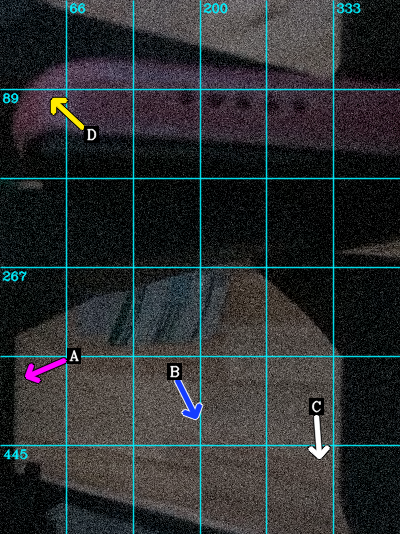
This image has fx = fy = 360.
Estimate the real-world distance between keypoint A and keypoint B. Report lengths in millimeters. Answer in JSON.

{"result_mm": 283}

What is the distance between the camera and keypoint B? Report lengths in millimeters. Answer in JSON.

{"result_mm": 360}

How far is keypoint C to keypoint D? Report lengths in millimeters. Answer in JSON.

{"result_mm": 331}

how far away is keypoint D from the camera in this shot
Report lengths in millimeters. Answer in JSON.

{"result_mm": 42}

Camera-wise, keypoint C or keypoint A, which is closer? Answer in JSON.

{"result": "keypoint C"}

